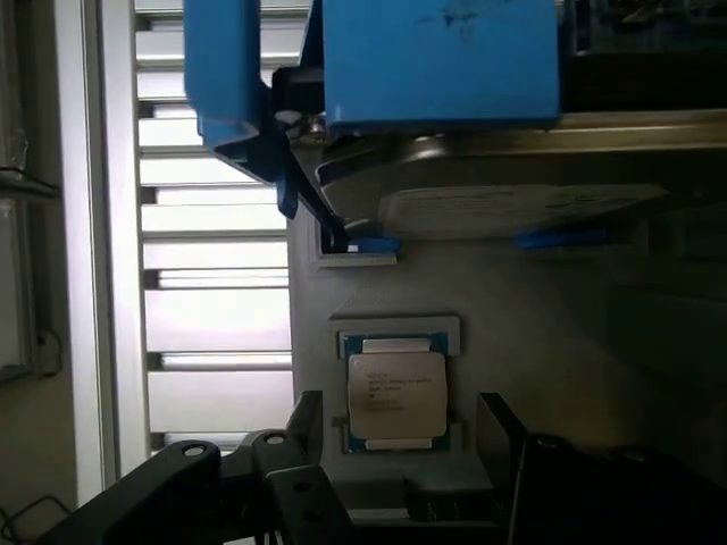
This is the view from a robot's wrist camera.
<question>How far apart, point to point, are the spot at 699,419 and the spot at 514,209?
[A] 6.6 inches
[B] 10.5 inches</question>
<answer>[A] 6.6 inches</answer>
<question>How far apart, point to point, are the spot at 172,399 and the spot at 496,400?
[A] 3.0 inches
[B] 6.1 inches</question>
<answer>[B] 6.1 inches</answer>
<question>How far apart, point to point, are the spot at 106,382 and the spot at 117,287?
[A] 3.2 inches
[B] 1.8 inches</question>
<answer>[B] 1.8 inches</answer>
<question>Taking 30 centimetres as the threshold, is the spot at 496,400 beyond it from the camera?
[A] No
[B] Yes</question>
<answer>[A] No</answer>
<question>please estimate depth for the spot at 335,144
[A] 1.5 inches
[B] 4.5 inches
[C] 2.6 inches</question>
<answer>[C] 2.6 inches</answer>
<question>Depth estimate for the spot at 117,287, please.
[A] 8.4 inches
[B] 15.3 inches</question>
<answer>[A] 8.4 inches</answer>
